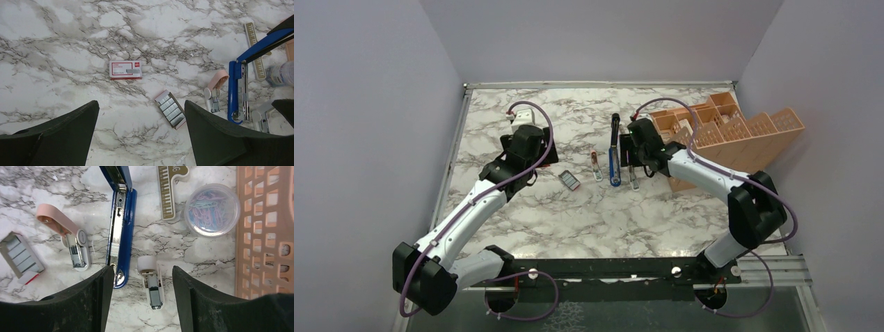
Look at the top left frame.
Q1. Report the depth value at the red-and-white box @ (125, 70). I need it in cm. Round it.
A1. 31 centimeters.

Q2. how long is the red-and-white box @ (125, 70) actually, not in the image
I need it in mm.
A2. 67 millimeters.

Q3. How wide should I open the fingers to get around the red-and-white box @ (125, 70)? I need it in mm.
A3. 39 millimeters.

